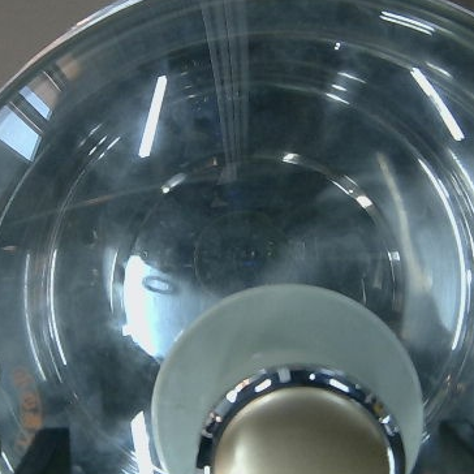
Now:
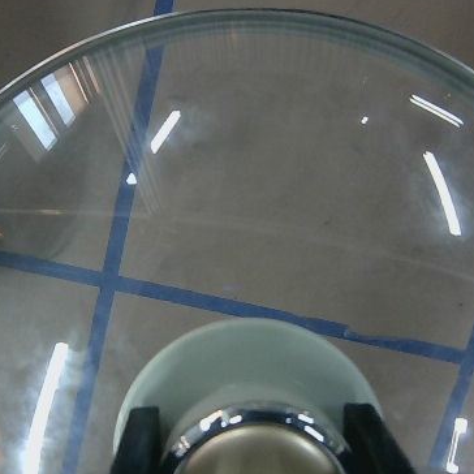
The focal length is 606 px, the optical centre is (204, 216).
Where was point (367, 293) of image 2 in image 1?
out of view
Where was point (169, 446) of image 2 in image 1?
moved
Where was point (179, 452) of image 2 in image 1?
moved
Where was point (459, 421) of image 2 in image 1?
out of view
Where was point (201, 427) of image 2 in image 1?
moved
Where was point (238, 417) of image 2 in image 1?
moved
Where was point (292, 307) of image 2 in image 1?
out of view
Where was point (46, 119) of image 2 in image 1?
moved
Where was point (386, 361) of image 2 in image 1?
out of view
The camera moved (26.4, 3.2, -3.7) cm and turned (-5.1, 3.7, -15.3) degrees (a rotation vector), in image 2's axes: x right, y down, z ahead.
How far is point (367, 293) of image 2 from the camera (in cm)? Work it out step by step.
Match in image 1: out of view, so can't triangulate
Estimated depth ≈ 37.4 cm
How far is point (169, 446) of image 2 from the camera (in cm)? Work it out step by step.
Match in image 1: it moved, so can't triangulate
Estimated depth ≈ 13.6 cm
